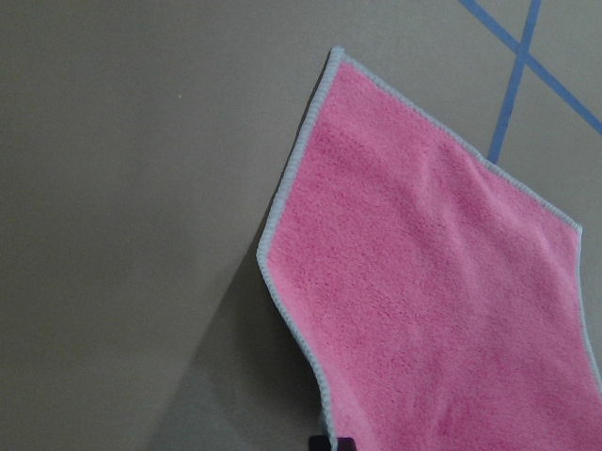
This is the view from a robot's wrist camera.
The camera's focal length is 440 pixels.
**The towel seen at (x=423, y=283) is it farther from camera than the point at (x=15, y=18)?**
Yes.

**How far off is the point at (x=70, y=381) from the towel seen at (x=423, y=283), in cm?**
19.0 centimetres.

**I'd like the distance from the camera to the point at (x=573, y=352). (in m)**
0.322 metres.

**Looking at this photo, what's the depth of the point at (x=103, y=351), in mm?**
189 millimetres.

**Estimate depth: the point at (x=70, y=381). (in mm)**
182 millimetres.

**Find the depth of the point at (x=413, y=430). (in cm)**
24.9 centimetres.

